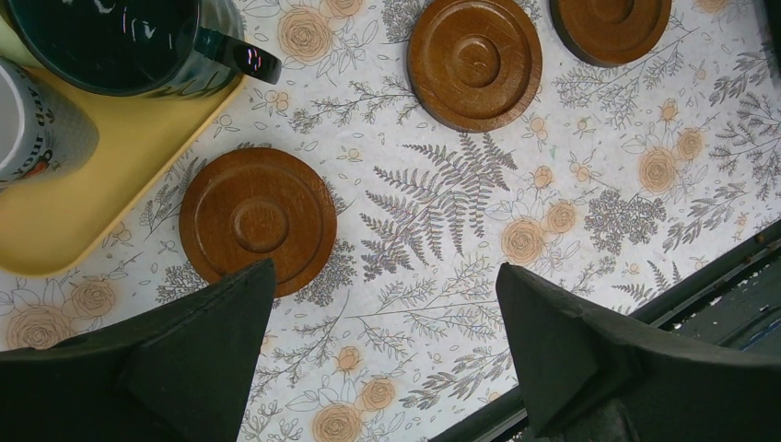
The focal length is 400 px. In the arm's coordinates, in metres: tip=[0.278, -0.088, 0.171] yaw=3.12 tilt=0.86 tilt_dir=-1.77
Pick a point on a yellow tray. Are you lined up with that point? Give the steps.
Yellow tray: at (61, 212)
Where the gripper would land if lowered vertically: (348, 242)
Error right in the image ≈ -0.196 m
Error up in the image ≈ 0.023 m
Image right, in the arm's axes = (cos(yaw), sin(yaw)) = (cos(3.12), sin(3.12)) = (-1.000, 0.022)
Image up, in the arm's axes = (-sin(yaw), cos(yaw)) = (-0.022, -1.000)
Move = error right · image right + error up · image up = -0.196 · (-1.000, 0.022) + 0.023 · (-0.022, -1.000) = (0.195, -0.027) m
New position = tip + move = (0.278, -0.088) + (0.195, -0.027) = (0.473, -0.115) m
Length of the move = √(0.195² + (-0.027)²) = 0.197 m
Lined up (within 0.02 m)? 0.197 ≥ 0.02, so no
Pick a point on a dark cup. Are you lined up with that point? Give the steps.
Dark cup: at (112, 50)
Where the gripper would land if lowered vertically: (348, 242)
Error right in the image ≈ -0.126 m
Error up in the image ≈ 0.105 m
Image right, in the arm's axes = (cos(yaw), sin(yaw)) = (cos(3.12), sin(3.12)) = (-1.000, 0.022)
Image up, in the arm's axes = (-sin(yaw), cos(yaw)) = (-0.022, -1.000)
Move = error right · image right + error up · image up = -0.126 · (-1.000, 0.022) + 0.105 · (-0.022, -1.000) = (0.124, -0.108) m
New position = tip + move = (0.278, -0.088) + (0.124, -0.108) = (0.402, -0.196) m
Length of the move = √(0.124² + (-0.108)²) = 0.164 m
Lined up (within 0.02 m)? 0.164 ≥ 0.02, so no
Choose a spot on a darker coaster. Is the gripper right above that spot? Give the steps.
Darker coaster: at (611, 29)
Where the gripper would land if lowered vertically: (348, 242)
Error right in the image ≈ 0.219 m
Error up in the image ≈ 0.178 m
Image right, in the arm's axes = (cos(yaw), sin(yaw)) = (cos(3.12), sin(3.12)) = (-1.000, 0.022)
Image up, in the arm's axes = (-sin(yaw), cos(yaw)) = (-0.022, -1.000)
Move = error right · image right + error up · image up = 0.219 · (-1.000, 0.022) + 0.178 · (-0.022, -1.000) = (-0.223, -0.173) m
New position = tip + move = (0.278, -0.088) + (-0.223, -0.173) = (0.055, -0.261) m
Length of the move = √((-0.223)² + (-0.173)²) = 0.282 m
Lined up (within 0.02 m)? 0.282 ≥ 0.02, so no
